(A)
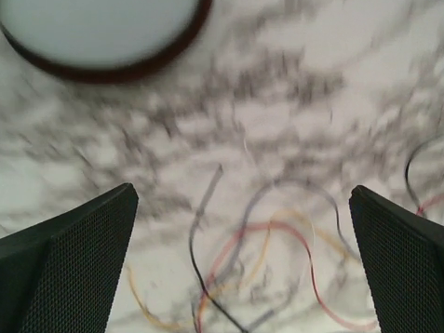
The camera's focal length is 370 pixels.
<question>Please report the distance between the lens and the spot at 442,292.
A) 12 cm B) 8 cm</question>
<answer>B</answer>
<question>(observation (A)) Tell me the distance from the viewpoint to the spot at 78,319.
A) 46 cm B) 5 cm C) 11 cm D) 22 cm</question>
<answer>C</answer>
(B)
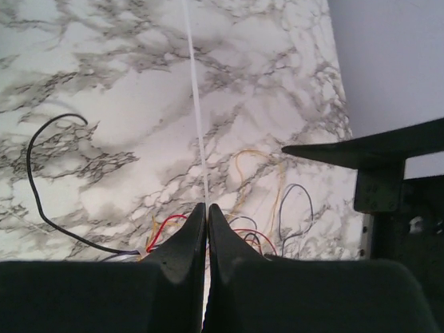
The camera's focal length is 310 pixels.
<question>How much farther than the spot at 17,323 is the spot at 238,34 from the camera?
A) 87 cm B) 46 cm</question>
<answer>B</answer>
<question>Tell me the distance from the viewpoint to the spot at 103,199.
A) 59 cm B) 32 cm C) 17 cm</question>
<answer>B</answer>
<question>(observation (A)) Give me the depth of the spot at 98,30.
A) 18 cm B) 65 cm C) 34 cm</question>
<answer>C</answer>
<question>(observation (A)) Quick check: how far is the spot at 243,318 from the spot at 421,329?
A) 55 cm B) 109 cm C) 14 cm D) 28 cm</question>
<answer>D</answer>
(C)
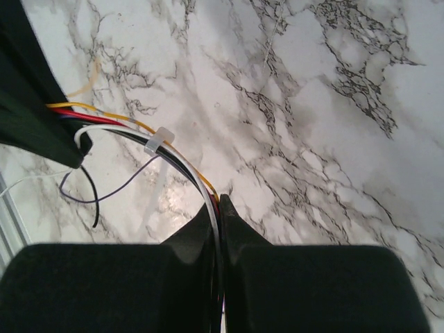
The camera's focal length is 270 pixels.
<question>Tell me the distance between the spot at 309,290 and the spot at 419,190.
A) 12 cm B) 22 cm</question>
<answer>B</answer>
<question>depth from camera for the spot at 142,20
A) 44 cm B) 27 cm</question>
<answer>B</answer>
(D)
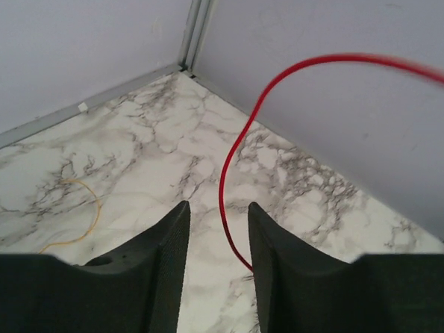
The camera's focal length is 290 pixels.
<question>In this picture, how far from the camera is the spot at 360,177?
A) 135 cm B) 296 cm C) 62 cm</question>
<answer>C</answer>
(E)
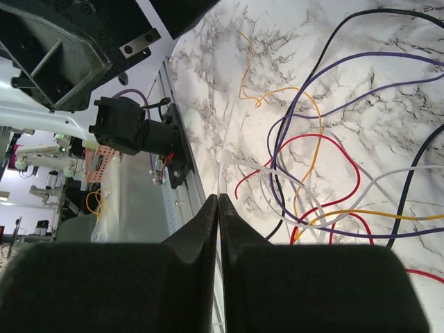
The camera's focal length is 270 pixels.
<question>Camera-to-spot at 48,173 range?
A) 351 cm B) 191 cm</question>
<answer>A</answer>
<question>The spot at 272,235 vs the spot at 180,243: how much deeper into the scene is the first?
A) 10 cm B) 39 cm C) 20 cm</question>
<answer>C</answer>
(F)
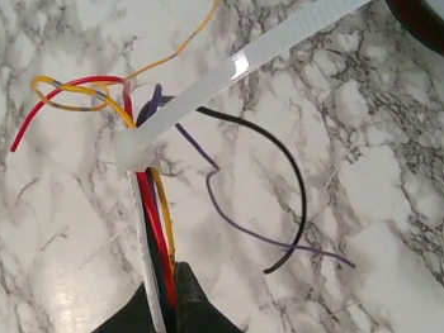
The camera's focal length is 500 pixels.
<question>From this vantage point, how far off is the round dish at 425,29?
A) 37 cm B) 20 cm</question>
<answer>A</answer>
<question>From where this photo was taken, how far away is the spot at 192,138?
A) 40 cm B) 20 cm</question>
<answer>A</answer>
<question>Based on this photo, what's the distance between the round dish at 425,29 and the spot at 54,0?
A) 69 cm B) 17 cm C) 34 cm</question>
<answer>C</answer>
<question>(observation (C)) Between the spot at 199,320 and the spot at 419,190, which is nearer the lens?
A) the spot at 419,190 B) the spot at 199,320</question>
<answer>B</answer>
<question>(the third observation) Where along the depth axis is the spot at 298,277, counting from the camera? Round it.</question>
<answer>3 cm</answer>
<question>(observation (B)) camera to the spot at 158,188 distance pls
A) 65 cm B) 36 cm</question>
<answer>B</answer>
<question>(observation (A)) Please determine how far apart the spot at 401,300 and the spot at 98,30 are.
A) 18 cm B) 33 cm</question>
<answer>B</answer>
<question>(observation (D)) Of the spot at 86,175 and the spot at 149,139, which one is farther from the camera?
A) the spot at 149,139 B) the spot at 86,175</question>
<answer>A</answer>
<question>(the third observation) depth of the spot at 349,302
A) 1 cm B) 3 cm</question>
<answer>B</answer>
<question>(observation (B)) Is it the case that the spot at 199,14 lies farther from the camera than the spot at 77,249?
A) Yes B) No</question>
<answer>A</answer>
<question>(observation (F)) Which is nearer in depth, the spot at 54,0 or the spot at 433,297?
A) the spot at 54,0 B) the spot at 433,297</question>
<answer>B</answer>
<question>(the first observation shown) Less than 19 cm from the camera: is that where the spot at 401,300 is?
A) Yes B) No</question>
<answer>A</answer>
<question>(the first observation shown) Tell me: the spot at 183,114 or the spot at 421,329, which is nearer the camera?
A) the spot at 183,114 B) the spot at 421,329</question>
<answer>B</answer>
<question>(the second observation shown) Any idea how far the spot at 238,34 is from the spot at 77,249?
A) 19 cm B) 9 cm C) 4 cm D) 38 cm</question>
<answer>D</answer>
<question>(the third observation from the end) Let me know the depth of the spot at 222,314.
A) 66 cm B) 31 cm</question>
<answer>B</answer>
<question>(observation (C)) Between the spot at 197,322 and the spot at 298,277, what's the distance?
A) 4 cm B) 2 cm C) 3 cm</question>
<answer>A</answer>
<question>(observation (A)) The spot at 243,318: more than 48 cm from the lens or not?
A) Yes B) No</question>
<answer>B</answer>
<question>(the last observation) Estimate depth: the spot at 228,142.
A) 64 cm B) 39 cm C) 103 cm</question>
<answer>B</answer>
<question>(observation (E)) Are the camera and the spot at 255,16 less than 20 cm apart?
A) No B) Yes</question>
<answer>A</answer>
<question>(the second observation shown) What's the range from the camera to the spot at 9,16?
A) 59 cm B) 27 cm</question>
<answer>B</answer>
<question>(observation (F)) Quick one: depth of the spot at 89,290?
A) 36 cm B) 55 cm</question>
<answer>A</answer>
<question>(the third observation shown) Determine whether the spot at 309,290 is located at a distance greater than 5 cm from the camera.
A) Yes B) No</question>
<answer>B</answer>
